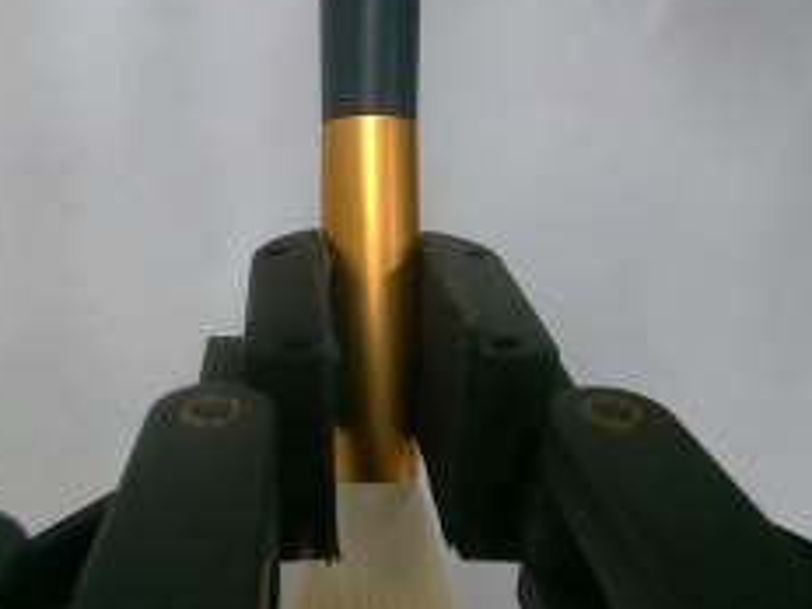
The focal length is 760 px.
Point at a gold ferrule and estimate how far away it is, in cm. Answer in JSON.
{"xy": [369, 201], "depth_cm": 10.4}
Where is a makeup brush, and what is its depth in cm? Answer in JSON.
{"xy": [372, 607], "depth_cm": 9.6}
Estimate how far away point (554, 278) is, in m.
0.182
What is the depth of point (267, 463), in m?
0.072
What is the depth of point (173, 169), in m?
0.171
